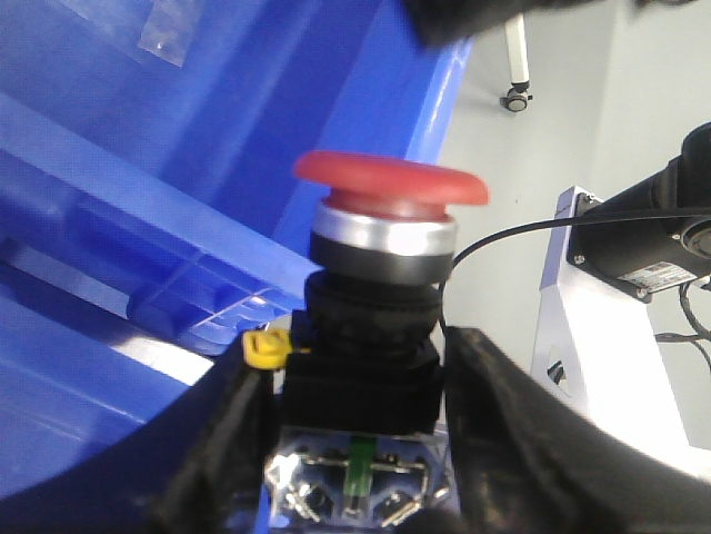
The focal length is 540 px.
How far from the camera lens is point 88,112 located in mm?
330

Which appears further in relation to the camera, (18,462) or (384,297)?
(18,462)

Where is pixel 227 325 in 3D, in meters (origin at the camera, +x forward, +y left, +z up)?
(0.285, 0.067, -0.043)

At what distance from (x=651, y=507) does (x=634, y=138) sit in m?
2.113

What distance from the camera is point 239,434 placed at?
88 millimetres

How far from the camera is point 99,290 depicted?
299mm

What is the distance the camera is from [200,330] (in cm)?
28.8

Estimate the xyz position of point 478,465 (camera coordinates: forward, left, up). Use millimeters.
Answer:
(96, -21, -39)

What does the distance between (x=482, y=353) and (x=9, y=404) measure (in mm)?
257

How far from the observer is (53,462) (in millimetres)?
267

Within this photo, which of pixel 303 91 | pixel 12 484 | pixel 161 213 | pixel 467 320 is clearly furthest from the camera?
pixel 467 320

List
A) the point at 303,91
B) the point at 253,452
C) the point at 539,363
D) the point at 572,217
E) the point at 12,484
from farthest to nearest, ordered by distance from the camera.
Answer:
the point at 539,363 > the point at 572,217 > the point at 303,91 > the point at 12,484 > the point at 253,452

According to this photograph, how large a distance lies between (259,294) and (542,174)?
5.311ft

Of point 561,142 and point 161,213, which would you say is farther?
point 561,142

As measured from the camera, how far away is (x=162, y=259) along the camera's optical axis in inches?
8.46

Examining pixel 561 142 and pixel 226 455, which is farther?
pixel 561 142

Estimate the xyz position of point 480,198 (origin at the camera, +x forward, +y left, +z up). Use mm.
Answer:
(102, -23, 8)

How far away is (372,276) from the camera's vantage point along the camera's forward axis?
0.101 m

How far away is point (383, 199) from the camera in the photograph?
98 millimetres

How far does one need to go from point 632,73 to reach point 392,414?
89.76 inches

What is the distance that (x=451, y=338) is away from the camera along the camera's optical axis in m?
0.111

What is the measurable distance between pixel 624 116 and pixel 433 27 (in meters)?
2.060

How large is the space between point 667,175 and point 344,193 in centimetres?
42.3
